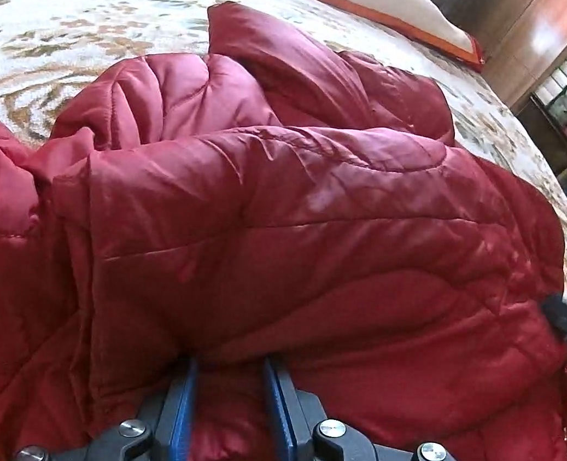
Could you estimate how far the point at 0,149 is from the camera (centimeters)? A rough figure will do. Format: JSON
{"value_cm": 9}
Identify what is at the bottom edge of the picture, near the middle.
It is a gripper with black fingers and metal screws.
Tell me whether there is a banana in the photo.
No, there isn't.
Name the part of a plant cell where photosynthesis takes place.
The chloroplast.
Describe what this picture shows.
A shiny dark red quilted garment lies bunched up on a patterned cloth, with the black fingers of a gripper reaching in from the bottom edge.
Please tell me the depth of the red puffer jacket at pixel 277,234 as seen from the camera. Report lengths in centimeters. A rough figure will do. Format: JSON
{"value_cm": 11}
